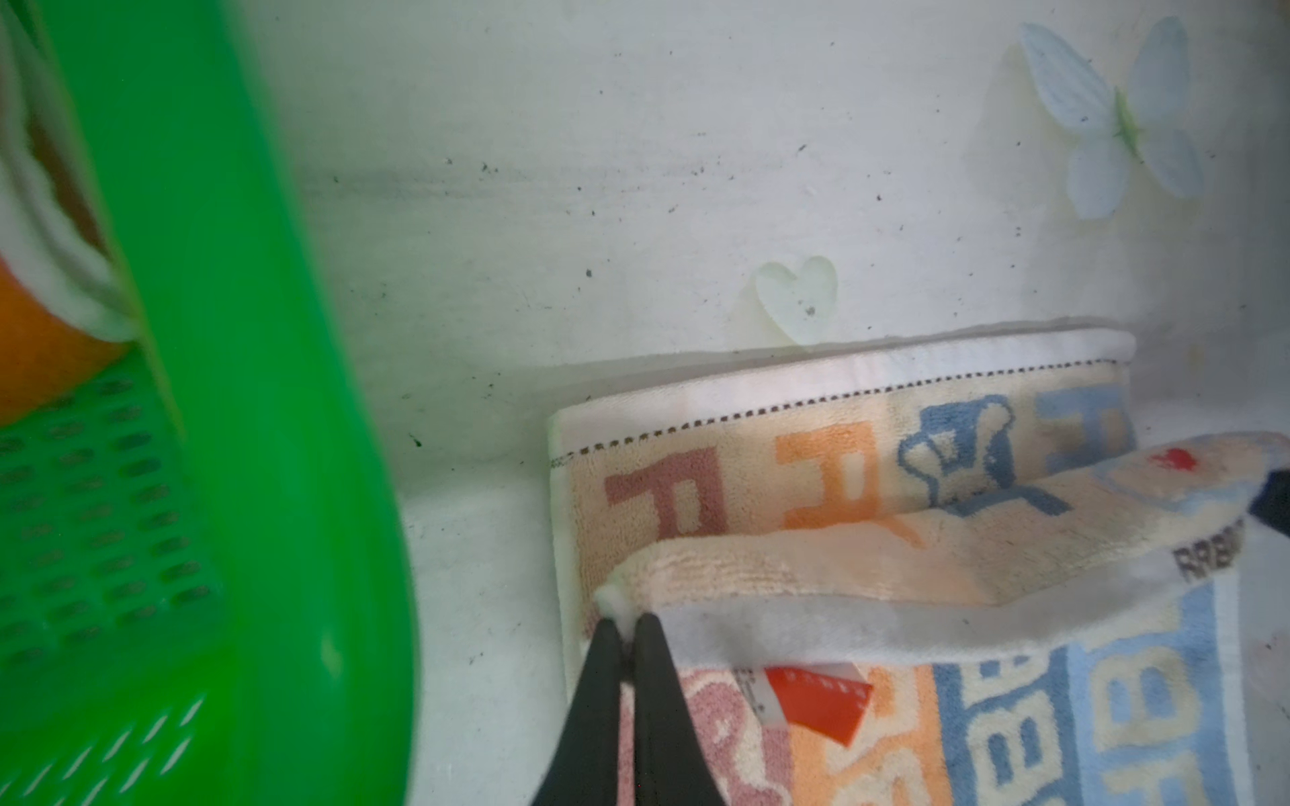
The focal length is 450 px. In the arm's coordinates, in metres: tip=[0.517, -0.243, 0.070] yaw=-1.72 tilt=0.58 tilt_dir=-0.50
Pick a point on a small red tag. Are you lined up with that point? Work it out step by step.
Small red tag: at (835, 700)
Going straight down, the gripper lands at: (592, 577)
Gap right in the picture: about 0.057 m
Gap up in the picture: about -0.022 m
Picture right, in the arm's axes = (cos(yaw), sin(yaw)) = (cos(-1.72), sin(-1.72)) = (-0.149, -0.989)
Picture up, in the arm's axes = (-sin(yaw), cos(yaw)) = (0.989, -0.149)
Move = gap right * picture right + gap up * picture up = 0.057 * (-0.149, -0.989) + (-0.022) * (0.989, -0.149) = (-0.030, -0.053) m
New position = tip + move = (0.517, -0.243) + (-0.030, -0.053) = (0.487, -0.296) m
Distance to move = sqrt((-0.030)^2 + (-0.053)^2) = 0.061 m
Lined up (within 0.02 m)? 0.061 >= 0.02, so no
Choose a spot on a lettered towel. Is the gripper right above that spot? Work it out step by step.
Lettered towel: at (746, 516)
Going straight down, the gripper lands at: (592, 577)
Gap right in the picture: about 0.054 m
Gap up in the picture: about 0.014 m
Picture right, in the arm's axes = (cos(yaw), sin(yaw)) = (cos(-1.72), sin(-1.72)) = (-0.149, -0.989)
Picture up, in the arm's axes = (-sin(yaw), cos(yaw)) = (0.989, -0.149)
Move = gap right * picture right + gap up * picture up = 0.054 * (-0.149, -0.989) + 0.014 * (0.989, -0.149) = (0.006, -0.055) m
New position = tip + move = (0.517, -0.243) + (0.006, -0.055) = (0.523, -0.298) m
Distance to move = sqrt(0.006^2 + (-0.055)^2) = 0.055 m
Lined up (within 0.02 m)? 0.055 >= 0.02, so no
